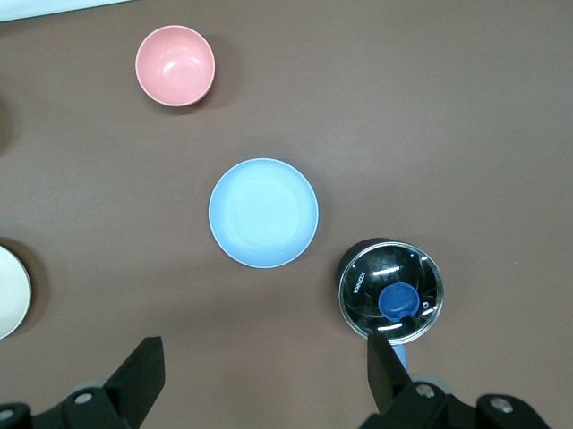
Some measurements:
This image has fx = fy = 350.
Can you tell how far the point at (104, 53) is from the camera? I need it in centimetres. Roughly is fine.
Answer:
About 64 centimetres.
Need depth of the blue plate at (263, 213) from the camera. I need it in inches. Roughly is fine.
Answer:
Looks like 25 inches.
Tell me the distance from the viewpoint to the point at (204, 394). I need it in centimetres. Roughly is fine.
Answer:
It's 67 centimetres away.
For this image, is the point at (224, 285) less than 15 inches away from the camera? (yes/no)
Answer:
No.
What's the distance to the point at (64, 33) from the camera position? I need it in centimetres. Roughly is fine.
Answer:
64 centimetres from the camera.
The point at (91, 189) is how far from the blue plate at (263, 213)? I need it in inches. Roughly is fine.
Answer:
My estimate is 13 inches.
